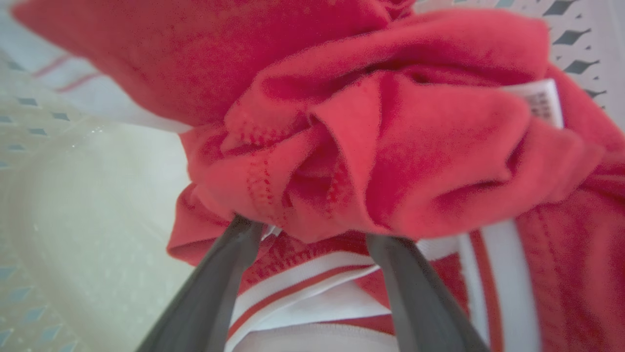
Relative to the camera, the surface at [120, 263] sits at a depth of 133 mm.
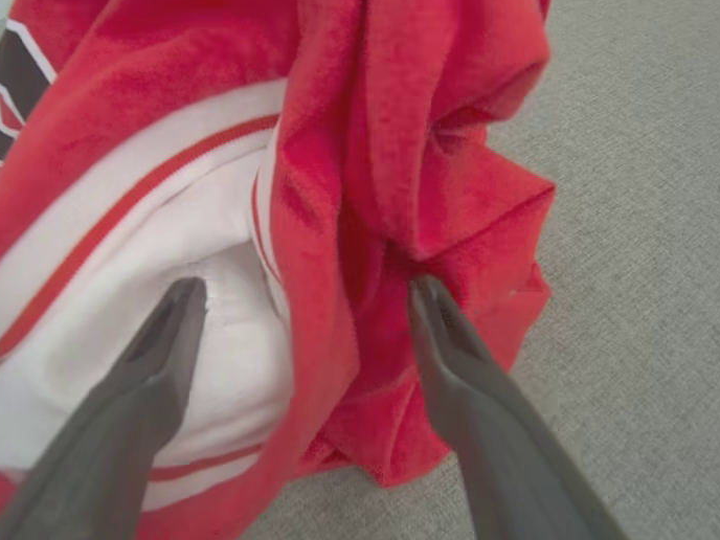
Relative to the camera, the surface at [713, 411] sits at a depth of 134 mm.
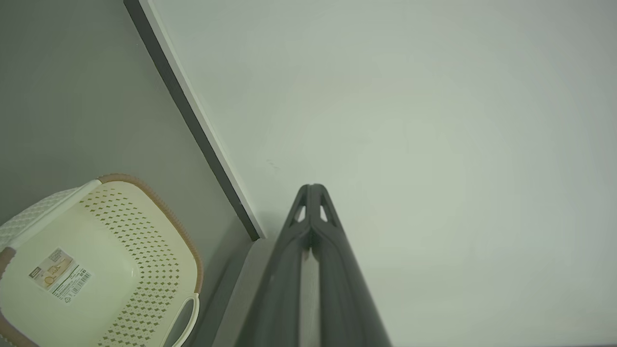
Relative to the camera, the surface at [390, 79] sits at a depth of 534 mm.
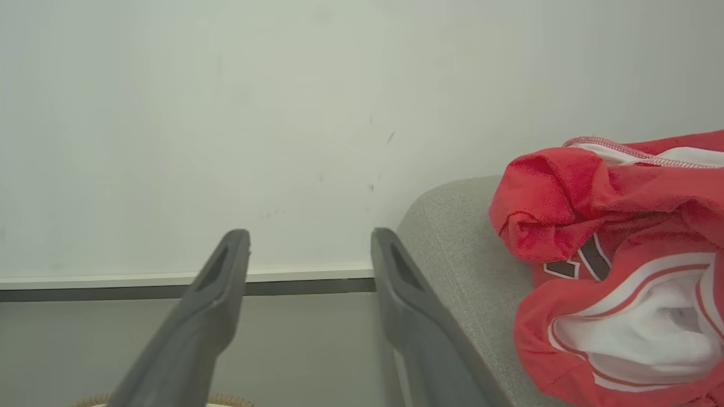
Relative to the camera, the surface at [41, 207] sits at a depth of 631 mm.
